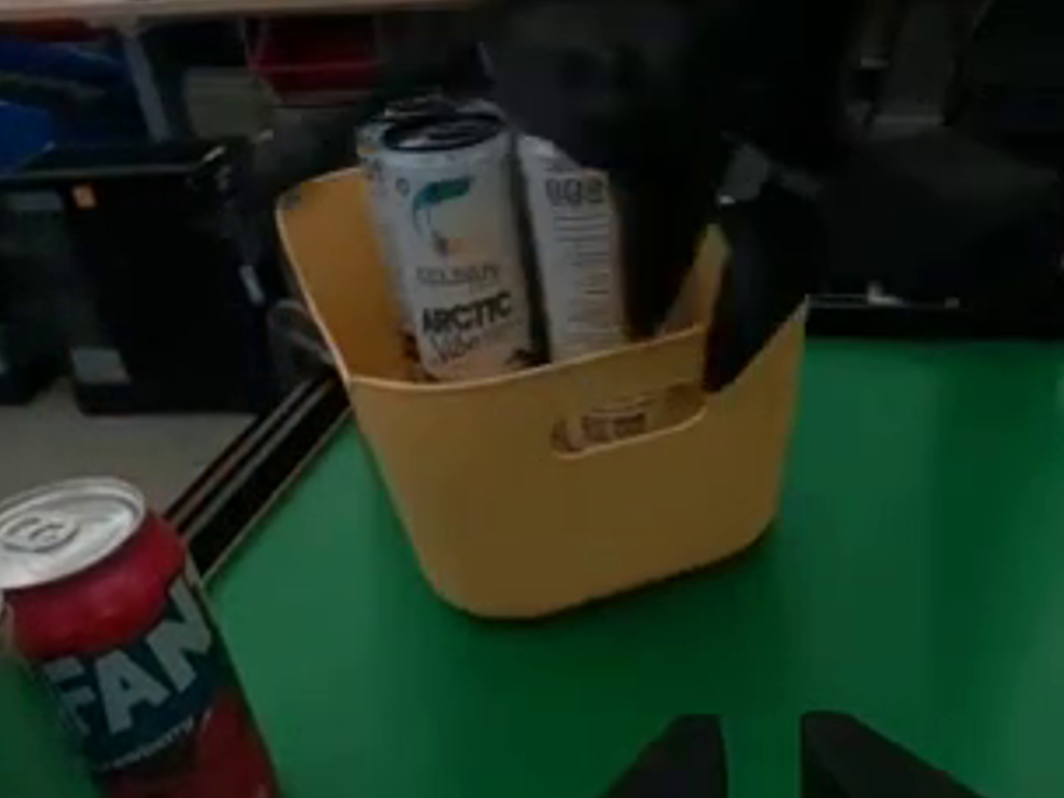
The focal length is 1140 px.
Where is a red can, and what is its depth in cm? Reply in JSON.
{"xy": [82, 554], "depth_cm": 31.2}
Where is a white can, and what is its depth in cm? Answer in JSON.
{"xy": [446, 155], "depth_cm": 43.7}
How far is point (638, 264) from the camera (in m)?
0.37
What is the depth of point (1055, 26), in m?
0.52
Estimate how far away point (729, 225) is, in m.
0.33
